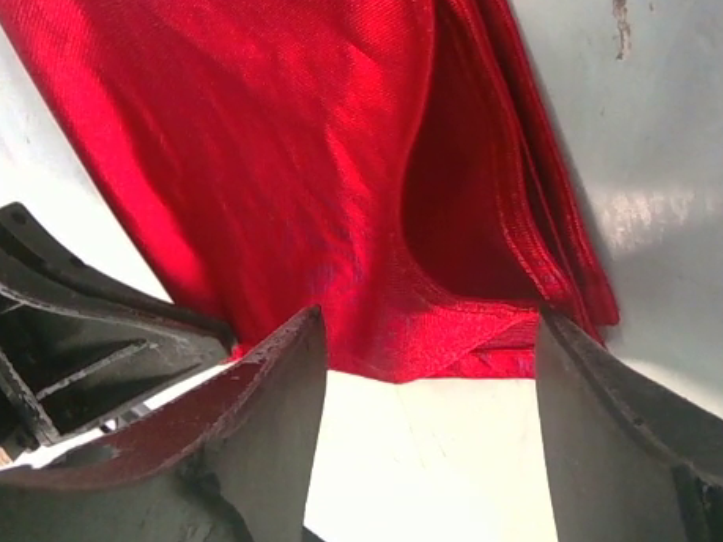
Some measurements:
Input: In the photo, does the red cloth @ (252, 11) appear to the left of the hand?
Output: yes
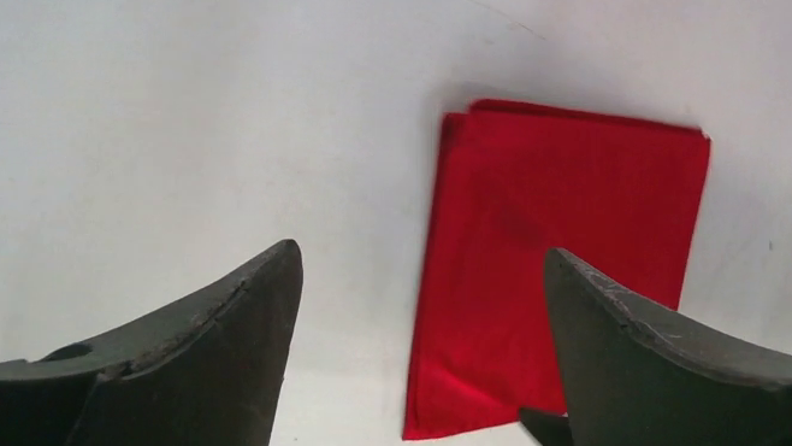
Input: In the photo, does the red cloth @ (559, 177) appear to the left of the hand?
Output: no
